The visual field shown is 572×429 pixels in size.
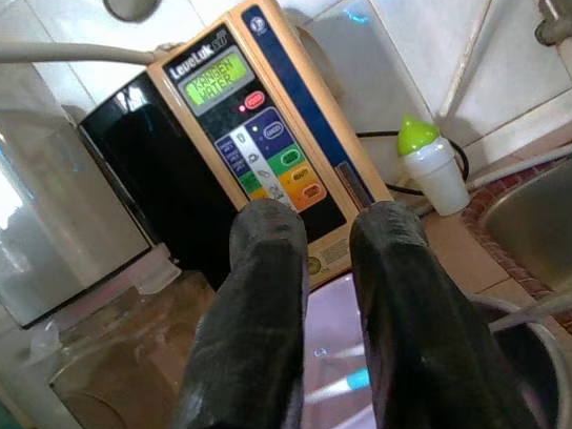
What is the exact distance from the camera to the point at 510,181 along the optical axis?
462mm

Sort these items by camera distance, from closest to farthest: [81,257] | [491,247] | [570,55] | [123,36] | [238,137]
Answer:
1. [81,257]
2. [491,247]
3. [238,137]
4. [570,55]
5. [123,36]

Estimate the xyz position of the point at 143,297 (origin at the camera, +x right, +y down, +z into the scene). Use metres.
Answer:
(-0.108, 0.063, 0.325)

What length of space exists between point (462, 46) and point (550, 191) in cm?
20.9

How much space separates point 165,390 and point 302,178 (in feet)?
0.710

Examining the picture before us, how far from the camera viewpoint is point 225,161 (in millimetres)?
415

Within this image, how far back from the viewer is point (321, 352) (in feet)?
0.931

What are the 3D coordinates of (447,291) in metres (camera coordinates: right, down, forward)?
(0.026, 0.012, 0.067)

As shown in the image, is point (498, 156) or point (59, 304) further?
point (498, 156)

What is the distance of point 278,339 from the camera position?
6.6 cm

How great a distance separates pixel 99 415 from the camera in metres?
0.330

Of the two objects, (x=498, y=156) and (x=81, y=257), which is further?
(x=498, y=156)

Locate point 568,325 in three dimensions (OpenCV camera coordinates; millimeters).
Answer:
(159, 62, 232)

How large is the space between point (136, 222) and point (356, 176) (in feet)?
0.686

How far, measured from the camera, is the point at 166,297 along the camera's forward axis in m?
0.331

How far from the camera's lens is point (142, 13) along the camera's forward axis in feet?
1.830

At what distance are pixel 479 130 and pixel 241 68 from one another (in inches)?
12.93

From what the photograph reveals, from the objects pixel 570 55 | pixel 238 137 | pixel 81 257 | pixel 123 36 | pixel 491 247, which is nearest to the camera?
pixel 81 257

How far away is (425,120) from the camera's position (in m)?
0.541

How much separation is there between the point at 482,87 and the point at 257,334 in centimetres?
55.5

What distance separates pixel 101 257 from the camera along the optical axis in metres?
0.322

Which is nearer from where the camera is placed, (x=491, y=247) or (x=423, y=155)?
(x=491, y=247)

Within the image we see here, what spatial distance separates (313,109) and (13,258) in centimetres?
27.1
